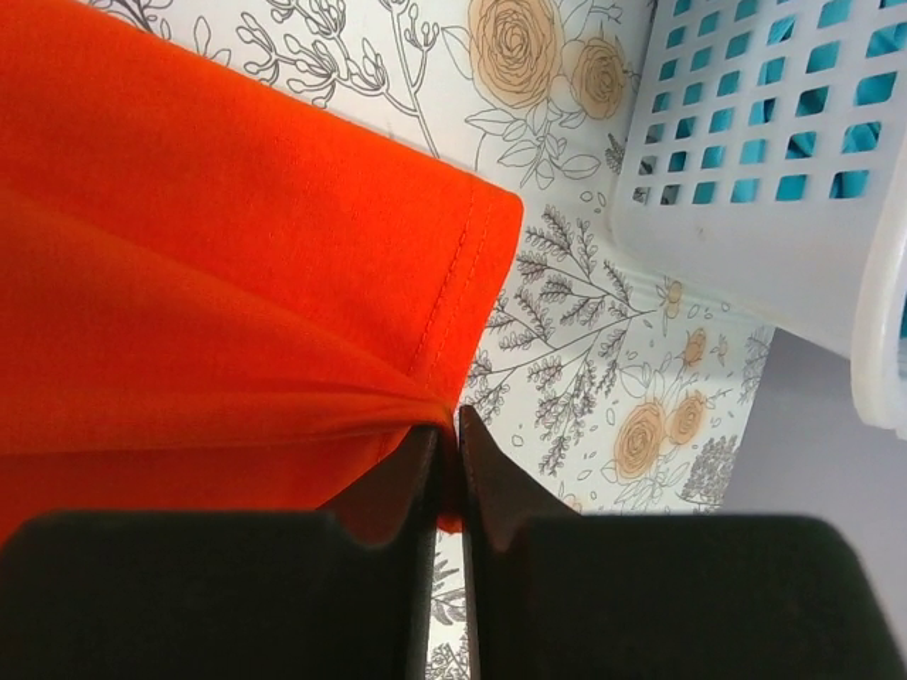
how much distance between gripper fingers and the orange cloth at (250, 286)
6.0 centimetres
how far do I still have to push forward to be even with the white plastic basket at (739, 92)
7.3 centimetres
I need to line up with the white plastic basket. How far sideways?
right by 8.1 centimetres
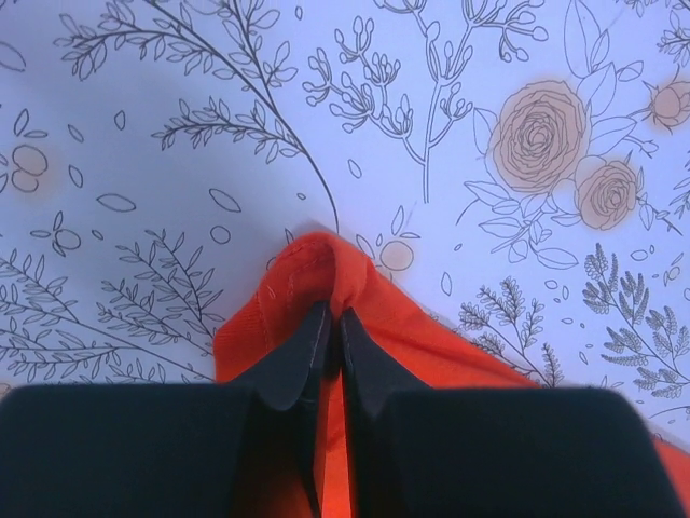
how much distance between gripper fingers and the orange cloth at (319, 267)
1.9 centimetres
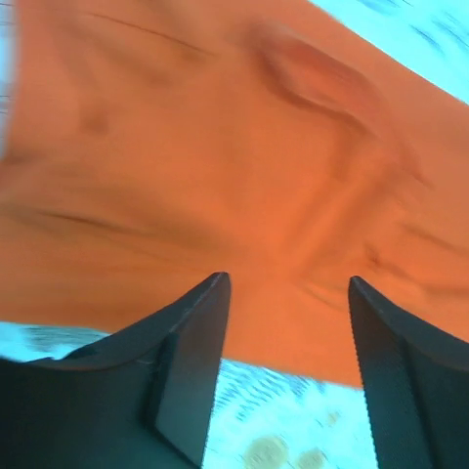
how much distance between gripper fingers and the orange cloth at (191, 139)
10.7 centimetres
